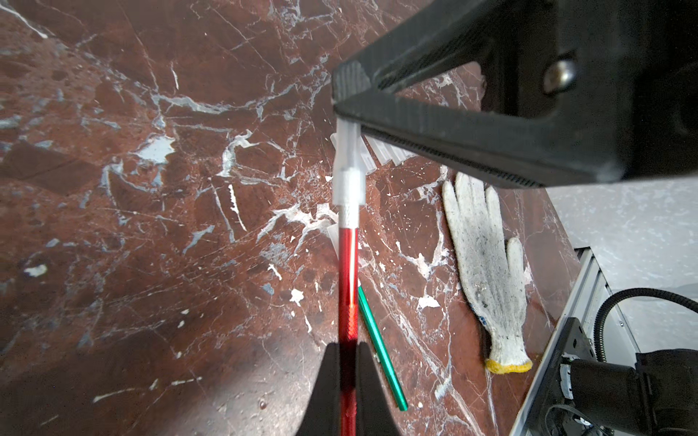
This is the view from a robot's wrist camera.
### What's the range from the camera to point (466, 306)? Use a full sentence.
In camera coordinates, point (466, 306) has a depth of 0.263 m.

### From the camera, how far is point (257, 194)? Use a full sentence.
Along the camera's viewing axis, point (257, 194) is 0.177 m out.

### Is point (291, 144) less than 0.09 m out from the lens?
No.

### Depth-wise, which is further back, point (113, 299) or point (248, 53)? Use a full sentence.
Of point (113, 299) and point (248, 53), the one sitting further away is point (248, 53).

